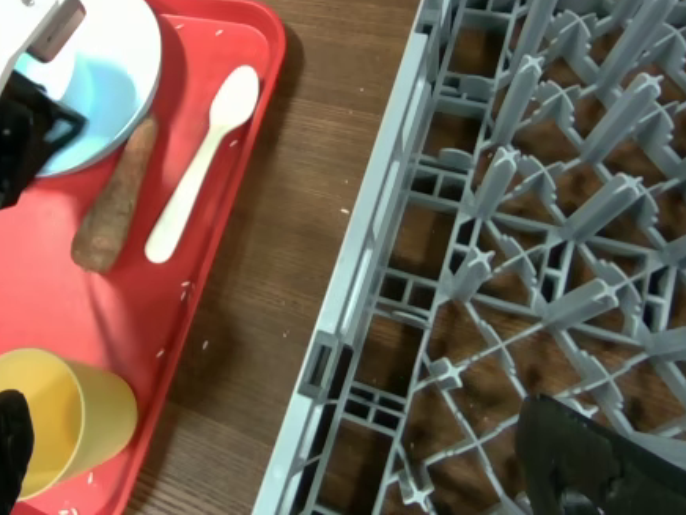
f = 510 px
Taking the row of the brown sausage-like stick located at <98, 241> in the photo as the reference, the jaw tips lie below it.
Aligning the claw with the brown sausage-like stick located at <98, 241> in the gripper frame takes 12 centimeters to the left and 8 centimeters down.
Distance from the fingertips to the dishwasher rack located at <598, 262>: 27 centimeters.
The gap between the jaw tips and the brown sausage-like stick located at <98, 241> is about 28 centimeters.
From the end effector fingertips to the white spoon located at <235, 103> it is 31 centimeters.
